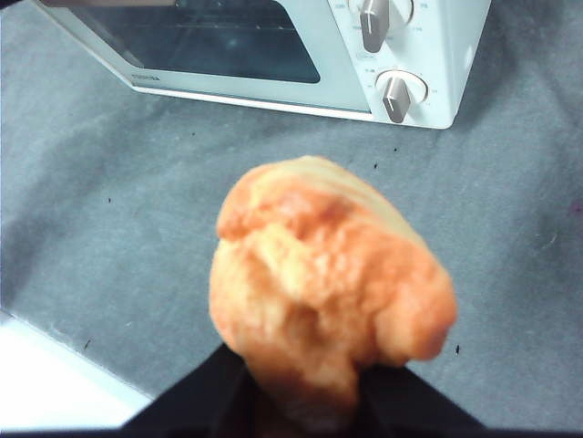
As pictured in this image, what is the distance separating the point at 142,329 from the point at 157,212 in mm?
123

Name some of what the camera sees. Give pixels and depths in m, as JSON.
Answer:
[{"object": "bread", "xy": [328, 284], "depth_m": 0.076}]

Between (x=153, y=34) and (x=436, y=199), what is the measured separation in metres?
0.344

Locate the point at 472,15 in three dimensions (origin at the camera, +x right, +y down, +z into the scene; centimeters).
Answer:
(11.8, -13.7, 28.1)

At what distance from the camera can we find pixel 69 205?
500 millimetres

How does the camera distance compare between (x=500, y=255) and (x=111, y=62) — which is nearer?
(x=500, y=255)

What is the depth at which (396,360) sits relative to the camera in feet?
0.260

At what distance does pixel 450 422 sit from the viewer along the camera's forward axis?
0.218 feet

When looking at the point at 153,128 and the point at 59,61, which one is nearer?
the point at 153,128

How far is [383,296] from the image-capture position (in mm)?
77

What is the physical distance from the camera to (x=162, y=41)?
450 mm

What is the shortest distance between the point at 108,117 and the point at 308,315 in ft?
1.754

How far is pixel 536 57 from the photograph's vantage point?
340 millimetres

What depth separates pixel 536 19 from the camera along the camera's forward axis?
0.352 metres

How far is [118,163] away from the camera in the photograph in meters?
0.492

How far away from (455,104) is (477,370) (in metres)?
0.187

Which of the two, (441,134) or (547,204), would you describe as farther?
(441,134)

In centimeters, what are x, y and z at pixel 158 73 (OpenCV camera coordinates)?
(-14.9, -15.4, 44.0)
